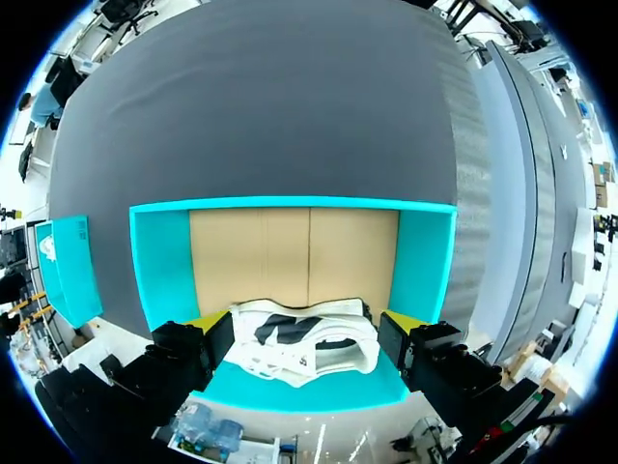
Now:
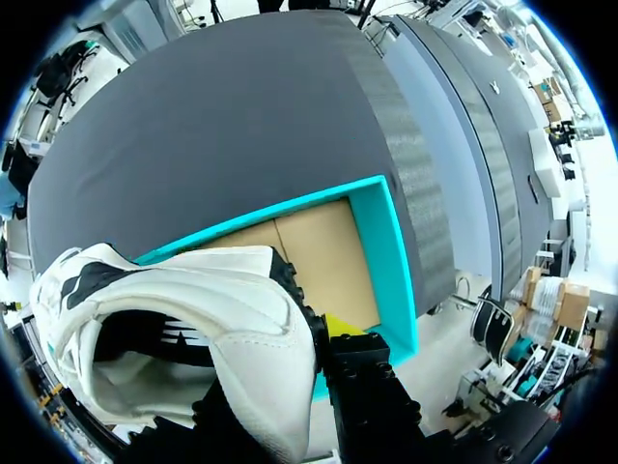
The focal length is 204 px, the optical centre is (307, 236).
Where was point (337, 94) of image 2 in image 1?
[420, 95]
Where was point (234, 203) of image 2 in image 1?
[272, 172]
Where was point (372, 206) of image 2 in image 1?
[426, 232]
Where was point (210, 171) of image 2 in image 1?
[256, 129]
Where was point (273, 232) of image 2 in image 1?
[306, 219]
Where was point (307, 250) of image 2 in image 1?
[335, 252]
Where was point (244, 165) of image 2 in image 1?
[297, 135]
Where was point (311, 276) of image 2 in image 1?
[329, 281]
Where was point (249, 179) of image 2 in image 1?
[298, 151]
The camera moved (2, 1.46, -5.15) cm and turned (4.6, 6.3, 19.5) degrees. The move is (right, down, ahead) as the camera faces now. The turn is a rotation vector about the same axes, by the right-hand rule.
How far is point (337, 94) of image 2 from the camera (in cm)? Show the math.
Same point in image 1: (420, 95)
Lens distortion: too large to triangulate
Depth by eye ≈ 37.2 cm
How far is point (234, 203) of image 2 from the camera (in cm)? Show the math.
Same point in image 1: (272, 172)
Lens distortion: small
With the camera's turn undone = (272, 172) rotated by (-4.6, -6.3, -19.5) degrees = (233, 207)
Disparity in y = 207 - 203 = 4 px, too small to triangulate
Depth by eye ≈ 35.7 cm
